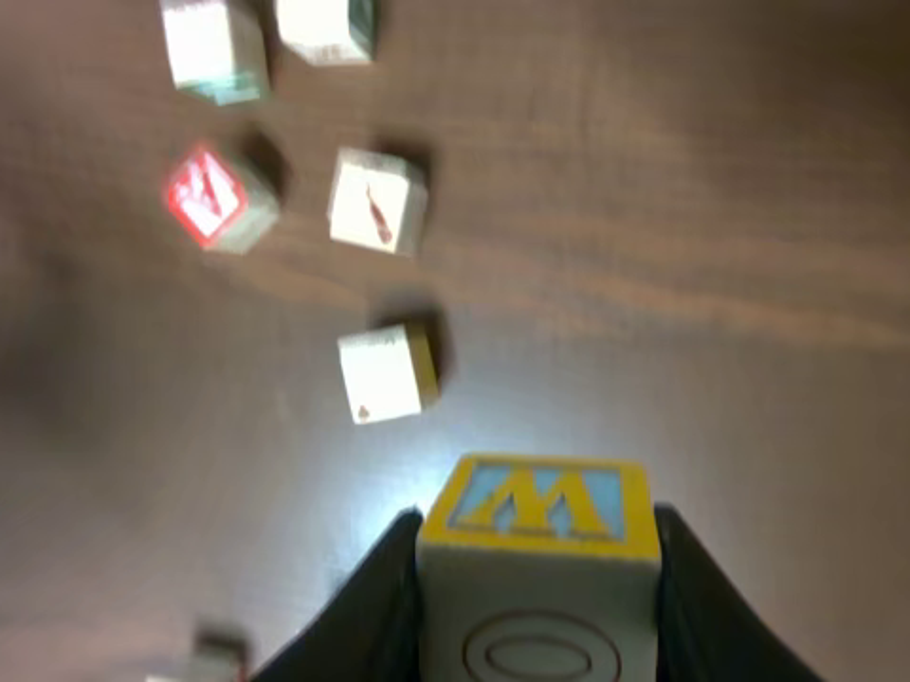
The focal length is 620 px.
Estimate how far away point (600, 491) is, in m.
0.091
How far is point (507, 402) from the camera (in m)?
0.283
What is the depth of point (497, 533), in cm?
7.9
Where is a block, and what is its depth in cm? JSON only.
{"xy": [539, 538], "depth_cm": 7.9}
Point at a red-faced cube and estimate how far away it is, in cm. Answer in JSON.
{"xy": [222, 205], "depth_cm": 26.3}
